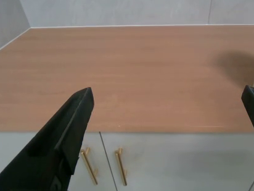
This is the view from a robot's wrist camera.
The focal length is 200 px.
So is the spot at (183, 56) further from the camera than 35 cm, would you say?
yes
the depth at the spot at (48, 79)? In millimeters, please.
616 mm
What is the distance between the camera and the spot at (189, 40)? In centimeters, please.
77.0 cm
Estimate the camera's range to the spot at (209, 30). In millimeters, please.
842 mm
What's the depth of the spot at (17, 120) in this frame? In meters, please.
0.488 m
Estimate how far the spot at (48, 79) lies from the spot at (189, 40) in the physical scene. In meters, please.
0.520 m
